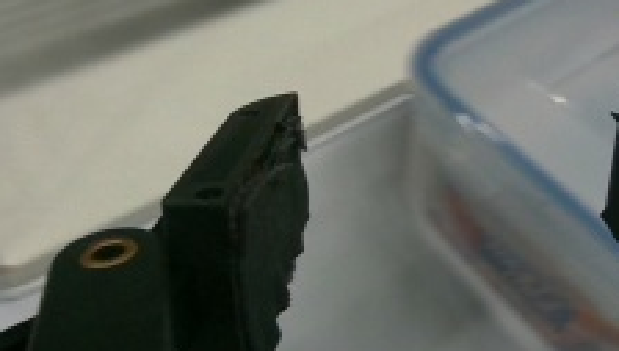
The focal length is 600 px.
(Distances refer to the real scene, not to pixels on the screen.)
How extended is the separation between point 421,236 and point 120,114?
0.377ft

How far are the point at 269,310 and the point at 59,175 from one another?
14.4cm

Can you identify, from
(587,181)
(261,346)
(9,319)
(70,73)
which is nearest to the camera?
(261,346)

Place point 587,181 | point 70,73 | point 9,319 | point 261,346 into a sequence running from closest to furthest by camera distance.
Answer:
1. point 261,346
2. point 587,181
3. point 9,319
4. point 70,73

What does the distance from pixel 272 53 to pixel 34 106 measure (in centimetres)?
8.7

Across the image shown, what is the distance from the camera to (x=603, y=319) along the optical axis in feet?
0.481

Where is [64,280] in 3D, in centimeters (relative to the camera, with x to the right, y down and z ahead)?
(-2.6, 1.1, 7.0)

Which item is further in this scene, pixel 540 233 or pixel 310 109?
pixel 310 109

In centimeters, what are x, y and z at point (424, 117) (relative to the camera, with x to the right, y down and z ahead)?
(3.3, -1.7, 16.9)

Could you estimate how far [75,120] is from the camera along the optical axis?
0.729 feet

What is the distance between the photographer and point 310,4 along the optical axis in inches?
10.41

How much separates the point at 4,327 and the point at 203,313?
13.9 cm

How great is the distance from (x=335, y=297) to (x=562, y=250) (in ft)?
0.253

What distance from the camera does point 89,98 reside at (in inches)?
8.98

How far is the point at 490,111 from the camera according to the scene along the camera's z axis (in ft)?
0.505

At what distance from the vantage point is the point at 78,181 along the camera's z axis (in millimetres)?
207

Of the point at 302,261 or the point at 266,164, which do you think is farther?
the point at 302,261

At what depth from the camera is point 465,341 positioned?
0.612ft

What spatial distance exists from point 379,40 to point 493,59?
0.301 ft

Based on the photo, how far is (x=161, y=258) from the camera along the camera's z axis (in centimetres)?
7.3

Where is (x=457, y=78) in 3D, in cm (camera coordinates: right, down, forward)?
(4.1, -2.7, 16.2)

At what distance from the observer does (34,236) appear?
195 millimetres

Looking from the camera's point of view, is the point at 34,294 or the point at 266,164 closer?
the point at 266,164
